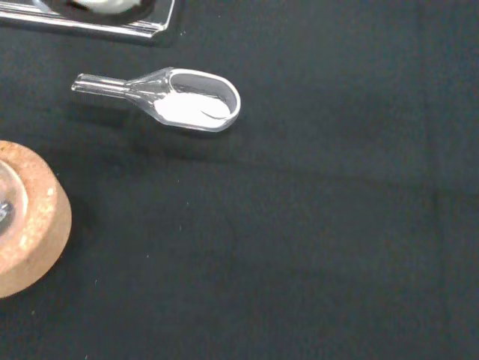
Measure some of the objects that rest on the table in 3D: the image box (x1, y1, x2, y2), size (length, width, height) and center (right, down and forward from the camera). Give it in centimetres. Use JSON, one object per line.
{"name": "clear glass weighing funnel", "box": [72, 68, 241, 132], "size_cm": [10.8, 2.9, 2.2], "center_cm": [-5.4, -5.2, 28.7]}

